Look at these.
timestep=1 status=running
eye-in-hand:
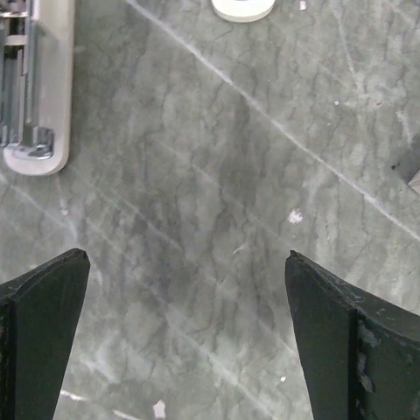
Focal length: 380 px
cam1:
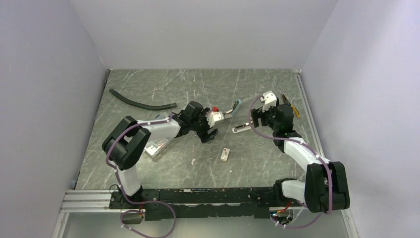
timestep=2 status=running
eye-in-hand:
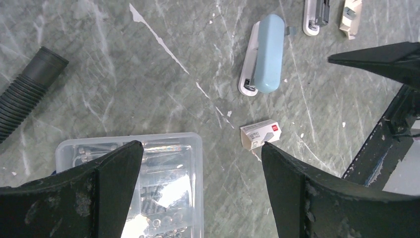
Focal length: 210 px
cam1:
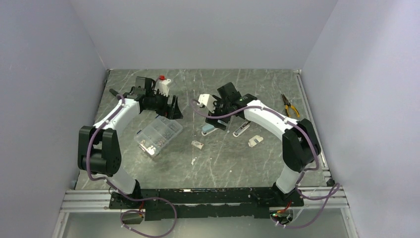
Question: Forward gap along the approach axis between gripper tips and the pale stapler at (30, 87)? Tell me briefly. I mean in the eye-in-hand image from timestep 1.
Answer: About 6 cm, forward only.

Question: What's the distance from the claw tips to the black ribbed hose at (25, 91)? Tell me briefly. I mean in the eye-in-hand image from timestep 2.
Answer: It's 16 cm.

